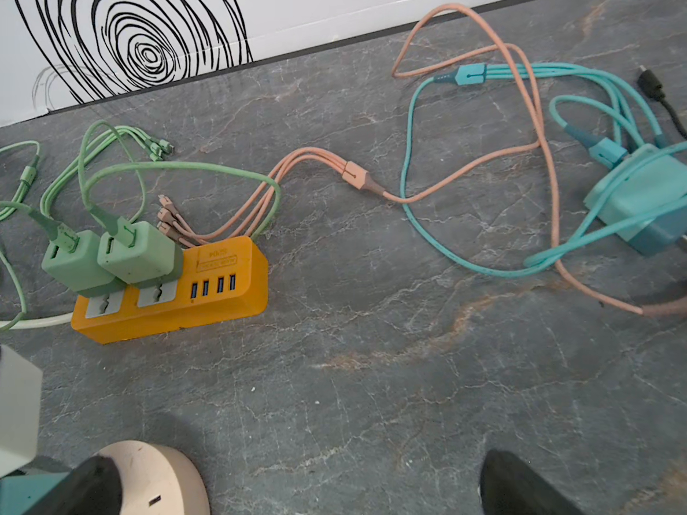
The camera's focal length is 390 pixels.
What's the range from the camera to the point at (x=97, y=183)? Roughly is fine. From the lens, the point at (x=97, y=183) is about 16 inches away.
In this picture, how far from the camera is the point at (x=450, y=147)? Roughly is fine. From the viewpoint of this photo, the point at (x=450, y=147) is 13 inches away.
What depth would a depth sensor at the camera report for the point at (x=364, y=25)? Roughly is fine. From the viewpoint of this photo, the point at (x=364, y=25) is 18 inches away.
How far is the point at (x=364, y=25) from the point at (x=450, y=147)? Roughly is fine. The point at (x=364, y=25) and the point at (x=450, y=147) sit about 9 inches from each other.
